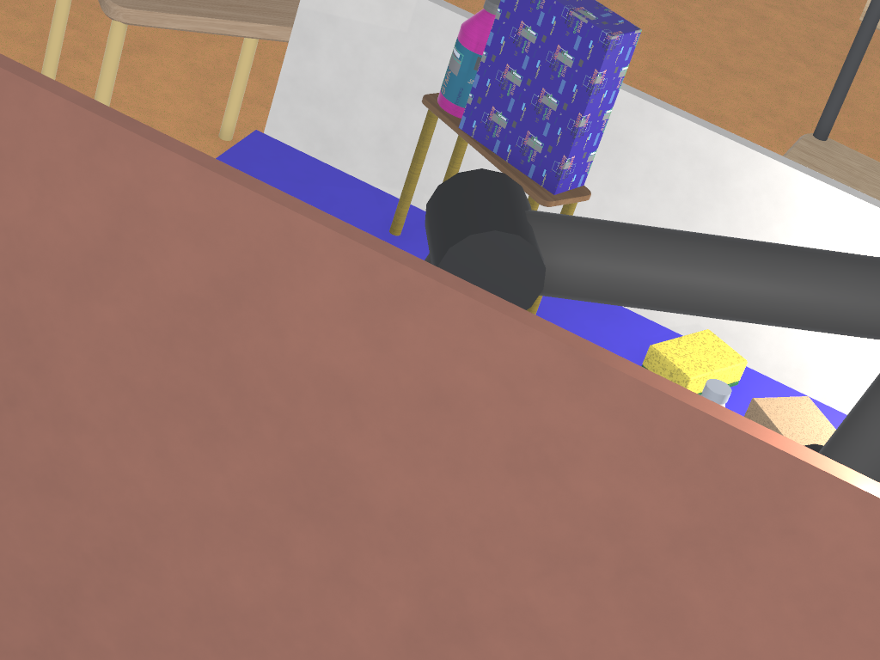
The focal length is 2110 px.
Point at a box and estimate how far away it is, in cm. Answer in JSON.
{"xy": [549, 86], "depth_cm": 248.8}
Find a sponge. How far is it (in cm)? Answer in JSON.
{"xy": [695, 361], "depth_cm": 260.9}
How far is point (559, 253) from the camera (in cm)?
200.4
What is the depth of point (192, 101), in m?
4.339
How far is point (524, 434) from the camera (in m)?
1.698
